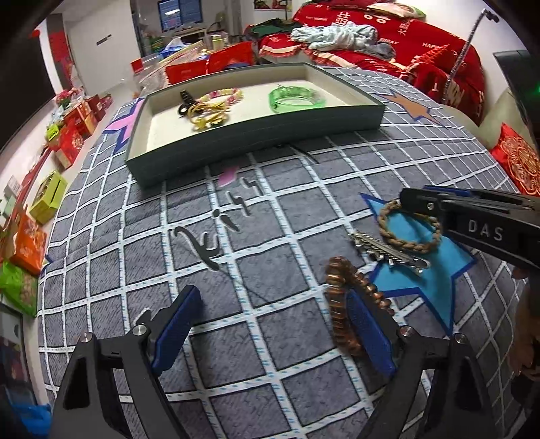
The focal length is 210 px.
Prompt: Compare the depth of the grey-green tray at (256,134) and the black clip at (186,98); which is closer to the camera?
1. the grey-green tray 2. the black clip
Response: 1.

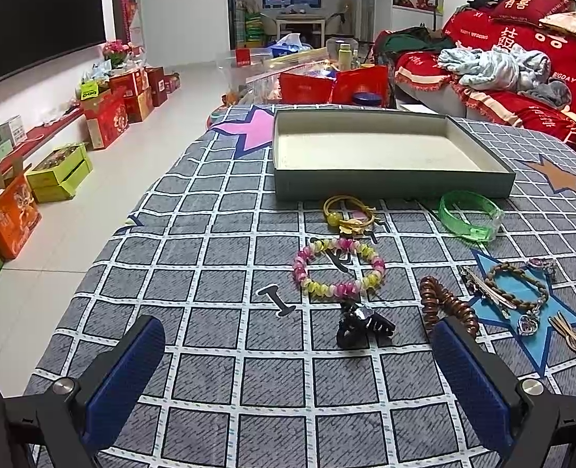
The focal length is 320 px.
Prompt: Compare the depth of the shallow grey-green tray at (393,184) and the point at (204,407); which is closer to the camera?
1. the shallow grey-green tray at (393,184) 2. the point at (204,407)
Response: 2.

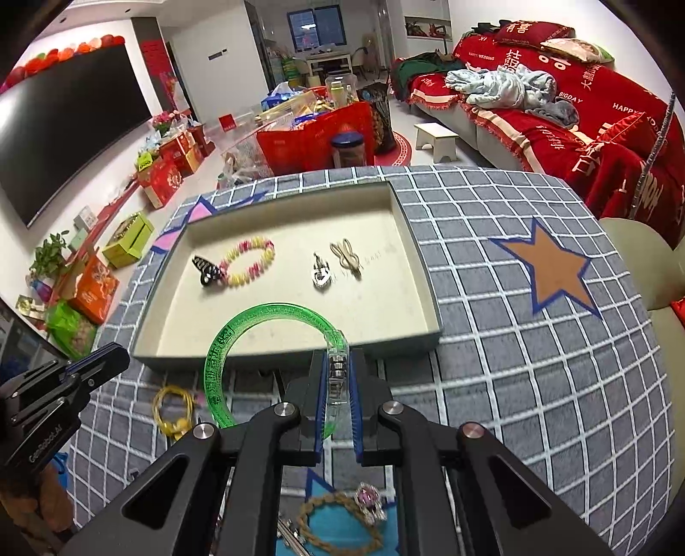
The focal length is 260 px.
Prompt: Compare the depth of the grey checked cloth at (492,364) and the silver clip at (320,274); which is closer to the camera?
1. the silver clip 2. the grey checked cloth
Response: 2.

